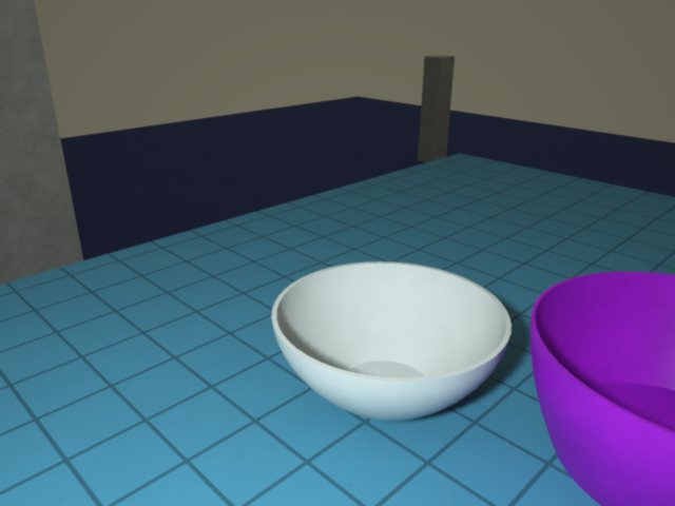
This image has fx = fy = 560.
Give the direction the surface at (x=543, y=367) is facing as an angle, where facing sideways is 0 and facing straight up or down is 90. approximately 7 deg
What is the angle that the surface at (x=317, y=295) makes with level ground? approximately 69 deg
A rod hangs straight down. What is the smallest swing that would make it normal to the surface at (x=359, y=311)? approximately 54 deg
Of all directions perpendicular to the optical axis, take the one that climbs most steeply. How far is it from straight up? approximately 24 deg
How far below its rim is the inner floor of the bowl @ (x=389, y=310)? approximately 6.5 cm
